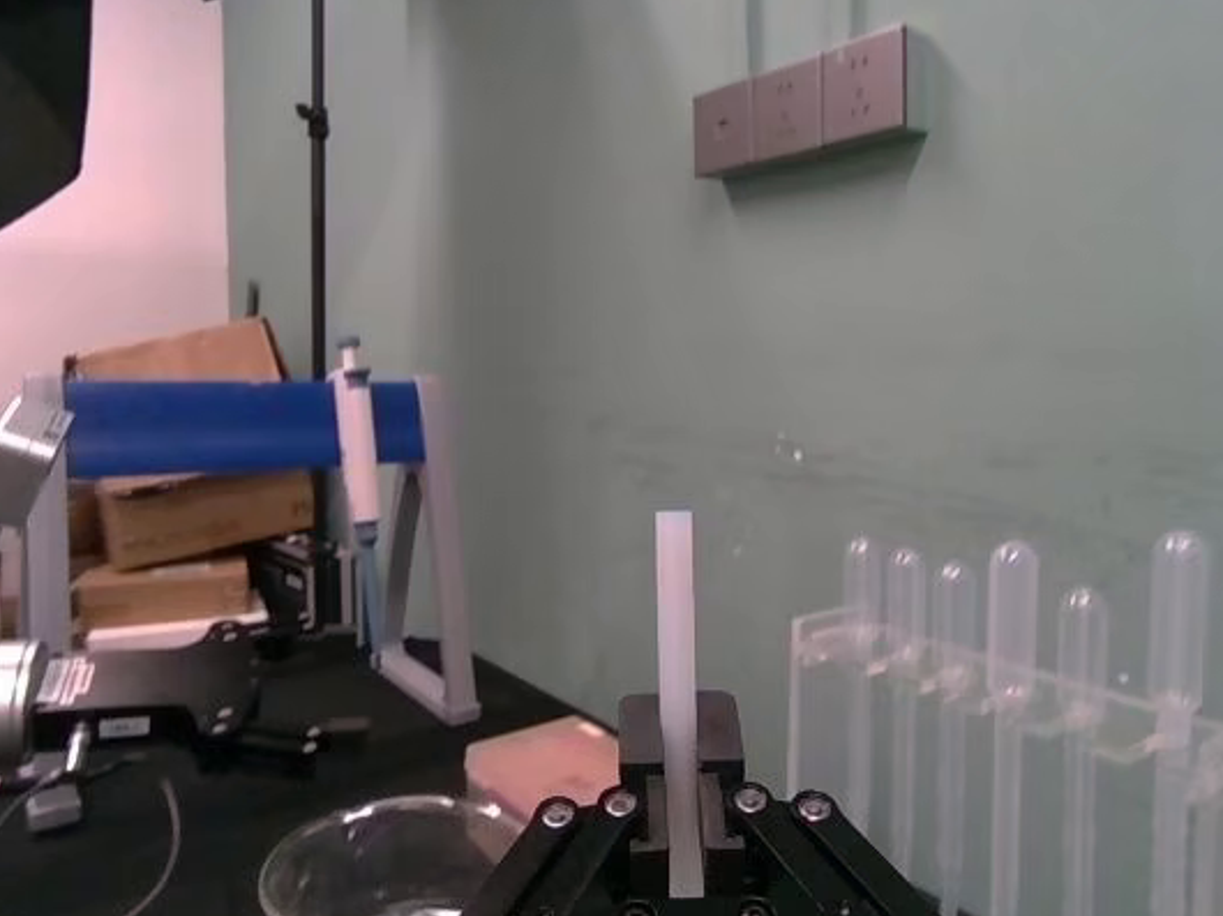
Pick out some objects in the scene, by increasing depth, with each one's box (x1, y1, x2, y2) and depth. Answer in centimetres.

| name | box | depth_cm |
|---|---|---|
| white pipette | [886, 549, 928, 877] | 32.9 |
| white pipette | [842, 535, 881, 833] | 34.9 |
| cardboard box | [466, 715, 618, 824] | 53.4 |
| wall power socket | [695, 25, 928, 178] | 78.7 |
| cardboard box | [74, 556, 252, 630] | 170.9 |
| cardboard box | [69, 318, 314, 568] | 180.2 |

